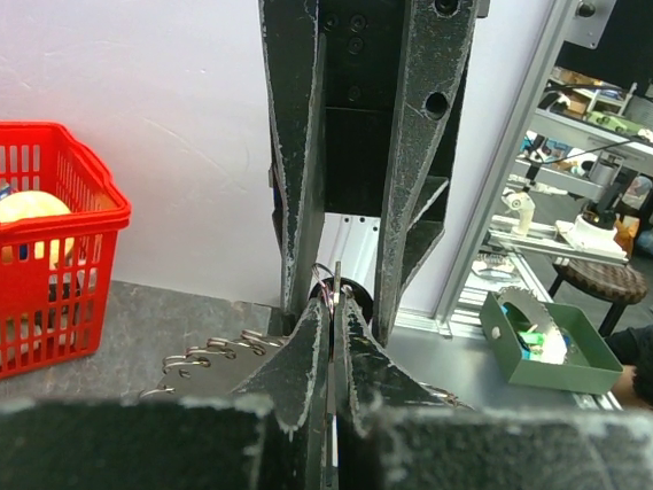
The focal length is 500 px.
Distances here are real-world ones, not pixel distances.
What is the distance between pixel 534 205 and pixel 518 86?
0.670 meters

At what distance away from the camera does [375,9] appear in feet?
0.575

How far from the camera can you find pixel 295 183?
0.547 ft

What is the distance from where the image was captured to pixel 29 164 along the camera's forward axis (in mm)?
776

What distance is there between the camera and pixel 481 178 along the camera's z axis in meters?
0.822

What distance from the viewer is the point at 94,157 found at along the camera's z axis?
27.49 inches

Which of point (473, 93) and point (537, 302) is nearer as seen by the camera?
point (473, 93)

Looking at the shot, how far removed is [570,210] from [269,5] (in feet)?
4.922

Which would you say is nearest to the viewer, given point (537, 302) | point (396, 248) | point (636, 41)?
point (396, 248)

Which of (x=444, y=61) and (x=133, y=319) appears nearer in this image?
(x=444, y=61)

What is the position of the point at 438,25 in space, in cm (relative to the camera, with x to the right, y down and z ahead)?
(3.7, -7.2, 16.1)

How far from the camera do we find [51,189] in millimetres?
798

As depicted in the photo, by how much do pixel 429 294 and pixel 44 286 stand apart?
0.632 meters

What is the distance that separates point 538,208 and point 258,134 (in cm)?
97.6

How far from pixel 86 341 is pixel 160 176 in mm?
291

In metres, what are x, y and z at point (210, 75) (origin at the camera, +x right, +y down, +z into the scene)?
(-0.176, -0.259, 0.758)

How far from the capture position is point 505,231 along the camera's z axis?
1353 mm

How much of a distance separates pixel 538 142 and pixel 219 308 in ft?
2.132

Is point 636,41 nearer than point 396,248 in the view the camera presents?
No

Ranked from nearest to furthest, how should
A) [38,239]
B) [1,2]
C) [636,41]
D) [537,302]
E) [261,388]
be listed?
[261,388] → [38,239] → [1,2] → [636,41] → [537,302]

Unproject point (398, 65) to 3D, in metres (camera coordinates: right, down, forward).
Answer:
(0.025, -0.061, 0.169)

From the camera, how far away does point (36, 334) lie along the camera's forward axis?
62.8 cm

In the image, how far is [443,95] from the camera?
16.6 centimetres
